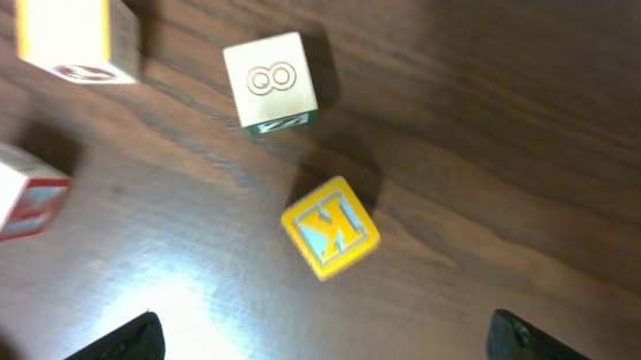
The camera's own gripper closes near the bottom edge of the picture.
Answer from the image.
- Alignment to the block at 326,221, two components please: lateral and vertical. Use centimetres.
- right by 0.3 cm, then up by 0.4 cm
- So how far away from us is the block at 326,221 in this picture (centimetres)?
- 14.8 cm
